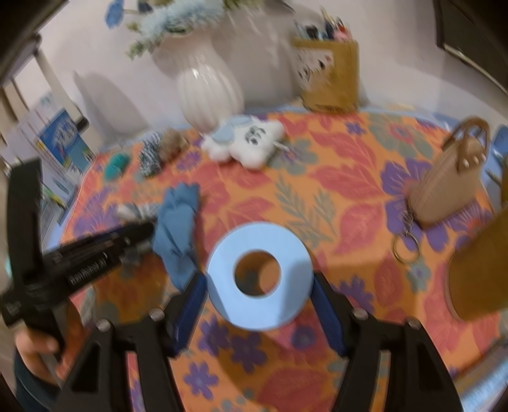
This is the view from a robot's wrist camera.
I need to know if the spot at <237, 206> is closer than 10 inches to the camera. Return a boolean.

true

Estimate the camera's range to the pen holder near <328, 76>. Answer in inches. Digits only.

7.3

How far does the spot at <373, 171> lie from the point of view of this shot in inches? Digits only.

6.9

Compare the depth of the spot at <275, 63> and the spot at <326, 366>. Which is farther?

spot at <275, 63>

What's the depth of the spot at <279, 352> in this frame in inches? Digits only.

4.7

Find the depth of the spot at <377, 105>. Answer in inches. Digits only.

9.4

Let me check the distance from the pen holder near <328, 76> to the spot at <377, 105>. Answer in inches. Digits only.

4.9

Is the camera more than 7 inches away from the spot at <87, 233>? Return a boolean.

true

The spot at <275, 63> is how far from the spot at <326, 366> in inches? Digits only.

15.5

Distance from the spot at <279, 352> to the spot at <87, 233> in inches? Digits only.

12.9

